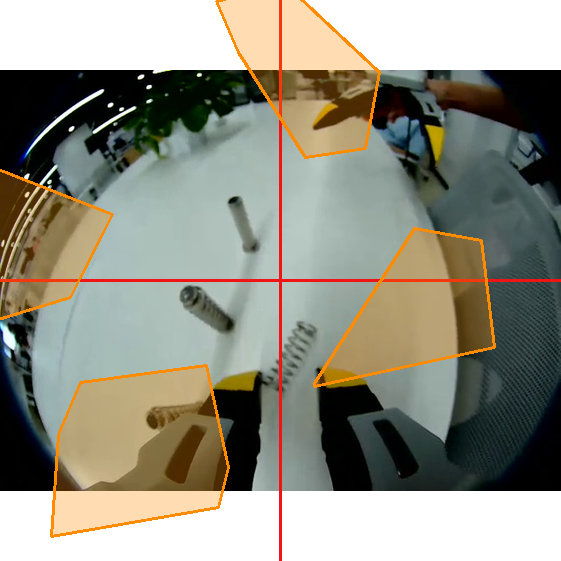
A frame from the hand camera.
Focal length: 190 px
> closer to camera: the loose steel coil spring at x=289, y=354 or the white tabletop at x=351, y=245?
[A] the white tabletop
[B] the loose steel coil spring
[B] the loose steel coil spring
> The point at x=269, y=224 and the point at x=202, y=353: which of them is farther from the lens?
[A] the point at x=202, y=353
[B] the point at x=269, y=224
[B] the point at x=269, y=224
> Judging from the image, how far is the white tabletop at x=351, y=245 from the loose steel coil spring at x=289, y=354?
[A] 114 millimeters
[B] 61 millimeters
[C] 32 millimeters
[A] 114 millimeters
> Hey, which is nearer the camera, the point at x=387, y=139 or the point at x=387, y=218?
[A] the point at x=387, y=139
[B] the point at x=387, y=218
[B] the point at x=387, y=218
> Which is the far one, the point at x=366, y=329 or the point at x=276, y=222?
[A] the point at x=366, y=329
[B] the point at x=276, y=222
[B] the point at x=276, y=222
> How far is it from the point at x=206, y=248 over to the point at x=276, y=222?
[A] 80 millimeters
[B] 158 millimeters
[A] 80 millimeters
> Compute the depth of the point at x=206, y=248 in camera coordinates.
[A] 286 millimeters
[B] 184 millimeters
[B] 184 millimeters
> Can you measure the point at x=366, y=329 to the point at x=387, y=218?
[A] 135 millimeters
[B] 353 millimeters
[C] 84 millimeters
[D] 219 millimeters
[A] 135 millimeters
